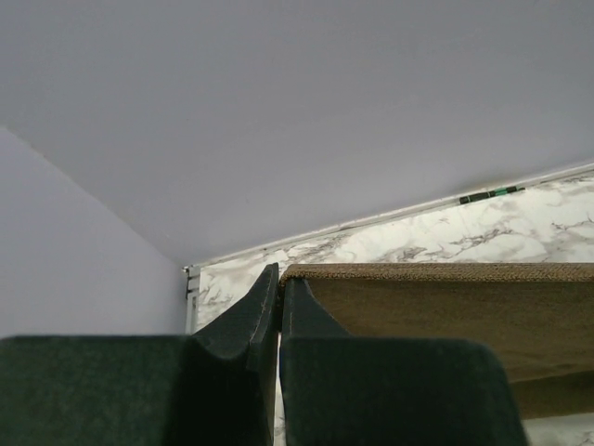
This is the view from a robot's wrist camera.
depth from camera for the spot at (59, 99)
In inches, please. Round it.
17in or so.
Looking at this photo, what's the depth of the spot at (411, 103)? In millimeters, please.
The camera is 512mm from the spot at (411, 103).
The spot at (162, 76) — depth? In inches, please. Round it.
It's 17in away.
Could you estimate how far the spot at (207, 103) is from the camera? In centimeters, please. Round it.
Somewhere near 47cm.
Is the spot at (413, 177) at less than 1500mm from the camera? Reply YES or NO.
YES.
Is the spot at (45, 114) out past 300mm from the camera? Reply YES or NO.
YES.
